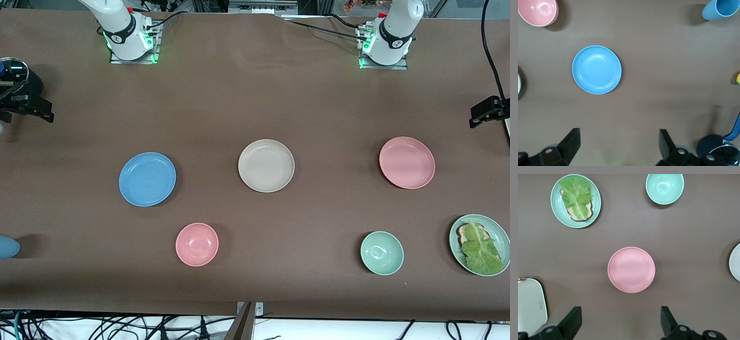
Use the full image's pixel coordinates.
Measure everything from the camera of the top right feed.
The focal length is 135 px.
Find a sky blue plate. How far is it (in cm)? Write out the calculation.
Pixel: (596, 69)
Opposite edges: (571, 70), (621, 70)
Apparent size = 621 - 571 = 50 px
Actual size ≈ 20.0 cm
Distance from the camera = focal length * actual size / apparent size = 135 * 20.0 / 50 = 54.0 cm
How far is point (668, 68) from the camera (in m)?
0.56
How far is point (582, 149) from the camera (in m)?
0.64
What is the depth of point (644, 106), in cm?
59.0
